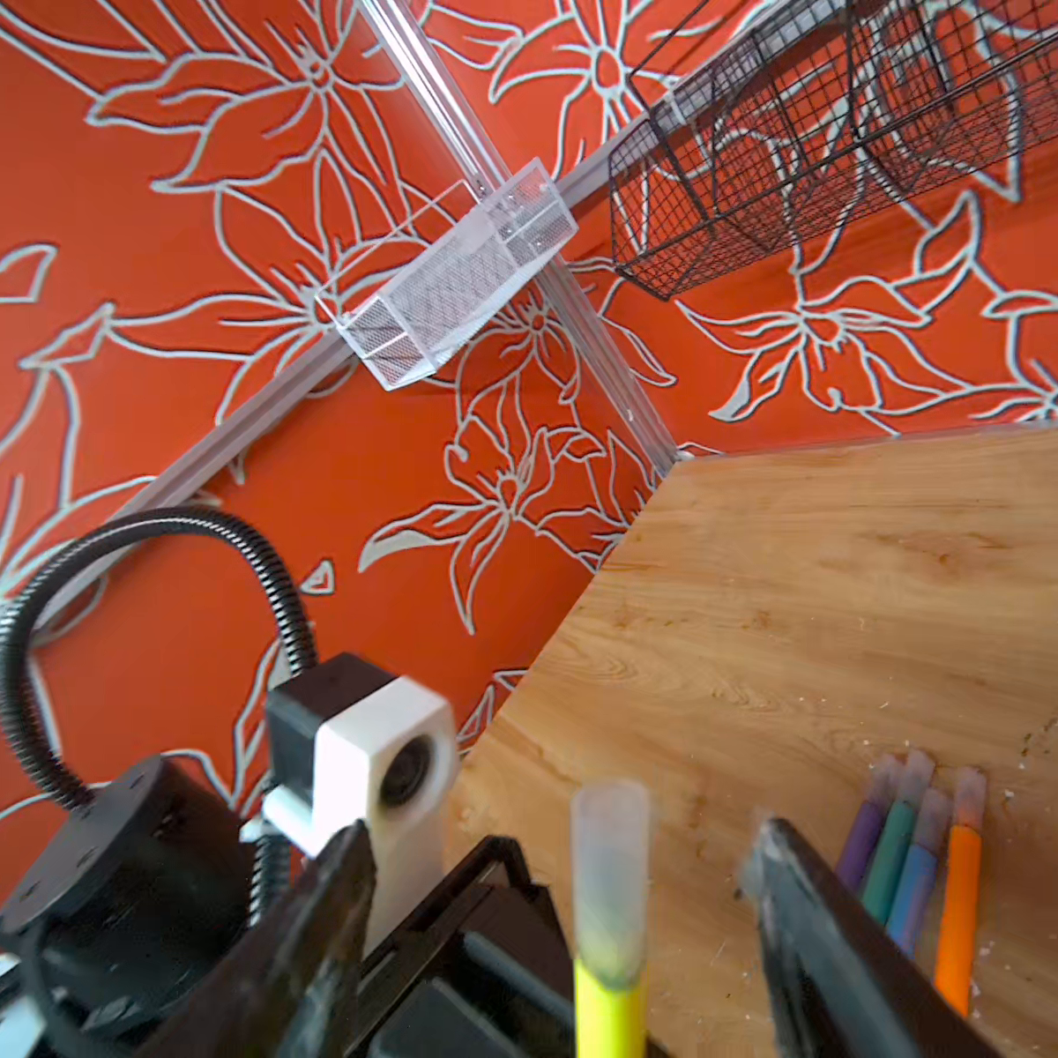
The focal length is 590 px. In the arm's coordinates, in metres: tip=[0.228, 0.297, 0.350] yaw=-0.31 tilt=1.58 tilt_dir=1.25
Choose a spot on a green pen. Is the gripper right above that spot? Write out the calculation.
Green pen: at (915, 777)
Spot straight below the gripper: below the image
Offset right in the image ≈ 0.053 m
Offset up in the image ≈ 0.210 m
Image right, in the arm's axes = (cos(yaw), sin(yaw)) = (cos(-0.31), sin(-0.31)) = (0.952, -0.305)
Image up, in the arm's axes = (-sin(yaw), cos(yaw)) = (0.305, 0.952)
Move = offset right * image right + offset up * image up = 0.053 * (0.952, -0.305) + 0.210 * (0.305, 0.952) = (0.115, 0.184) m
New position = tip + move = (0.228, 0.297) + (0.115, 0.184) = (0.343, 0.481) m
Distance to move = sqrt(0.115^2 + 0.184^2) = 0.217 m
Lined up (within 0.02 m)? 0.217 >= 0.02, so no
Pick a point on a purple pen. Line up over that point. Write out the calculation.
Purple pen: at (868, 821)
Spot straight below the gripper: below the image
Offset right in the image ≈ 0.014 m
Offset up in the image ≈ 0.196 m
Image right, in the arm's axes = (cos(yaw), sin(yaw)) = (cos(-0.31), sin(-0.31)) = (0.952, -0.305)
Image up, in the arm's axes = (-sin(yaw), cos(yaw)) = (0.305, 0.952)
Move = offset right * image right + offset up * image up = 0.014 * (0.952, -0.305) + 0.196 * (0.305, 0.952) = (0.073, 0.182) m
New position = tip + move = (0.228, 0.297) + (0.073, 0.182) = (0.301, 0.479) m
Distance to move = sqrt(0.073^2 + 0.182^2) = 0.196 m
Lined up to begin with (within 0.02 m)? 0.196 >= 0.02, so no
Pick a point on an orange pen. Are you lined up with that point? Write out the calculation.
Orange pen: at (957, 942)
Spot straight below the gripper: below the image
Offset right in the image ≈ 0.027 m
Offset up in the image ≈ 0.123 m
Image right, in the arm's axes = (cos(yaw), sin(yaw)) = (cos(-0.31), sin(-0.31)) = (0.952, -0.305)
Image up, in the arm's axes = (-sin(yaw), cos(yaw)) = (0.305, 0.952)
Move = offset right * image right + offset up * image up = 0.027 * (0.952, -0.305) + 0.123 * (0.305, 0.952) = (0.063, 0.109) m
New position = tip + move = (0.228, 0.297) + (0.063, 0.109) = (0.291, 0.406) m
Distance to move = sqrt(0.063^2 + 0.109^2) = 0.126 m
Lined up (within 0.02 m)? 0.126 >= 0.02, so no
